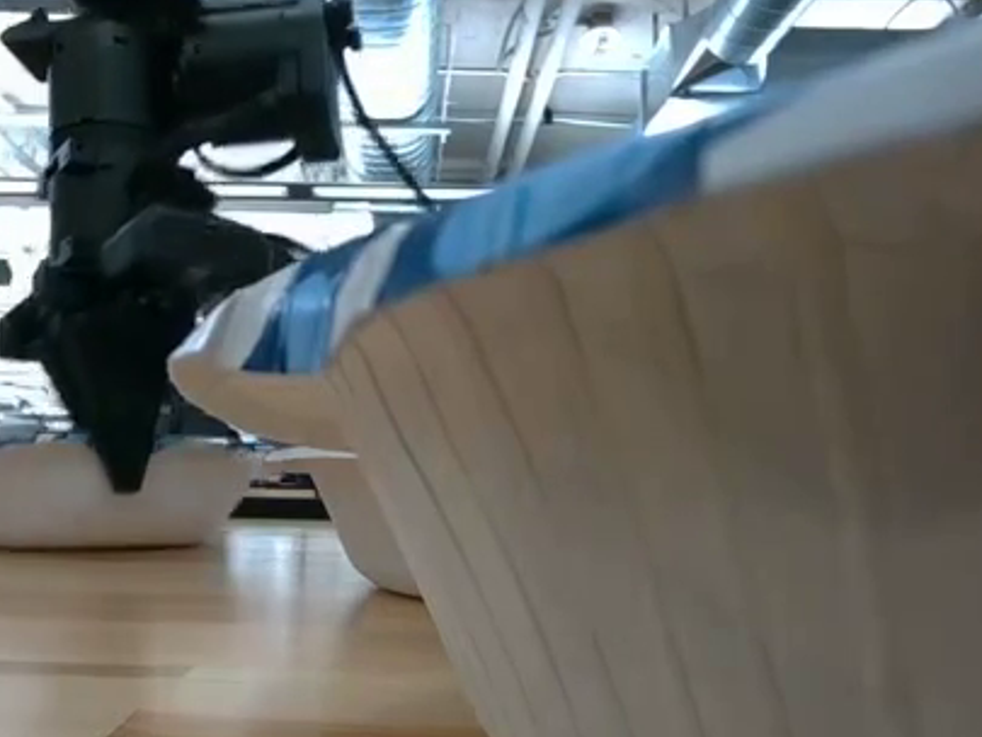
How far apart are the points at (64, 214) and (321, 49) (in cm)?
12.9
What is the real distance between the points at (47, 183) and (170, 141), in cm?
5.7
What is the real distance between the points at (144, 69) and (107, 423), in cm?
15.6
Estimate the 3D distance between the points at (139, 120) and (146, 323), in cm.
9.3
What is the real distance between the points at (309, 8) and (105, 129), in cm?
10.7
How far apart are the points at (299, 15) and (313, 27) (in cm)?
1.1
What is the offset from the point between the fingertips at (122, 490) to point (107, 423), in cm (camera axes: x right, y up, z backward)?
-0.1, 3.0, 1.4
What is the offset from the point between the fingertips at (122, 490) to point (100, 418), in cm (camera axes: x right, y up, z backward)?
-0.4, 3.2, 1.6
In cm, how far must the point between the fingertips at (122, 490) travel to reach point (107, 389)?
4.7
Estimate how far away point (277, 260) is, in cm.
30.2
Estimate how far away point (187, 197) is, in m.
0.359
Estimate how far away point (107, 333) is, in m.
0.321
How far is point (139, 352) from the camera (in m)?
0.343
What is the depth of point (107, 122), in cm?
33.7
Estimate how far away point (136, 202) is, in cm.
33.7
